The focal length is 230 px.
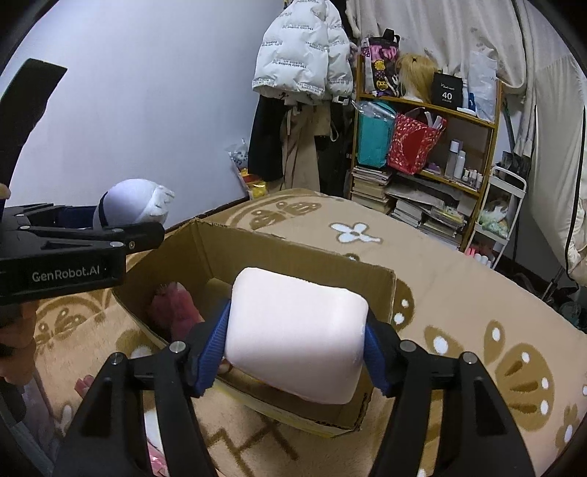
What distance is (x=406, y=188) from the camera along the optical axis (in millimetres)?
1020

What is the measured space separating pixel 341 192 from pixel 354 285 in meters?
1.131

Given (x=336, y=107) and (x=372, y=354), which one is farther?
(x=336, y=107)

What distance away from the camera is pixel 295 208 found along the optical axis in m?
0.556

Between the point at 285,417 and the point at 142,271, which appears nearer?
the point at 285,417

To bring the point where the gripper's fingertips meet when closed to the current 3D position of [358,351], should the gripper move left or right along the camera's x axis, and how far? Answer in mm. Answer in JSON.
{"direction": "right", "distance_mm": 28}

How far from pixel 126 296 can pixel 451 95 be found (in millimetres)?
1183

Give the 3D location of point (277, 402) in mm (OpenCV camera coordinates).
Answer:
(-16, 162, 190)

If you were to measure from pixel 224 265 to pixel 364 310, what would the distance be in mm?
232

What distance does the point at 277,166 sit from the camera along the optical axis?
3.756 ft

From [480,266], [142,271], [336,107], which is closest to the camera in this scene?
[142,271]

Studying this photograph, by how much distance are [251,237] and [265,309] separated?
149mm

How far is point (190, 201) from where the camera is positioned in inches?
46.55

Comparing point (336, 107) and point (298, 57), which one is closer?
point (298, 57)

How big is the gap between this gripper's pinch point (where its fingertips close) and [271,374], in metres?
0.046

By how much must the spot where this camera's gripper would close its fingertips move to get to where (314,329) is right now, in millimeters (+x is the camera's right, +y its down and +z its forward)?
(8, 0, -37)

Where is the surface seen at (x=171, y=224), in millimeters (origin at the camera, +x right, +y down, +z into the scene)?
(-692, -106, 1154)

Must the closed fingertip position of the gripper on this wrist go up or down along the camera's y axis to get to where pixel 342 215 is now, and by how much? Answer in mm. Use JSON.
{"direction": "up", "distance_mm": 101}

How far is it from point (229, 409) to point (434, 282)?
1.166 ft

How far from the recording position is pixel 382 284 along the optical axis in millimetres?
201

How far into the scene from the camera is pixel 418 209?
99.2 centimetres

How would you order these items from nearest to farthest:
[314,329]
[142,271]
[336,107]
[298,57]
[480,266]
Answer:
[314,329]
[142,271]
[480,266]
[298,57]
[336,107]

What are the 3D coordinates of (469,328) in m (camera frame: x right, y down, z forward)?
(0.262, 0.127, 0.243)

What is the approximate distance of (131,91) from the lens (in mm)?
665

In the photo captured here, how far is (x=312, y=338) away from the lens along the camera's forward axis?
0.296 feet

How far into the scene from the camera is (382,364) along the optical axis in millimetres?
71

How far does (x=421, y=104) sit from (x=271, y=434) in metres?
1.136
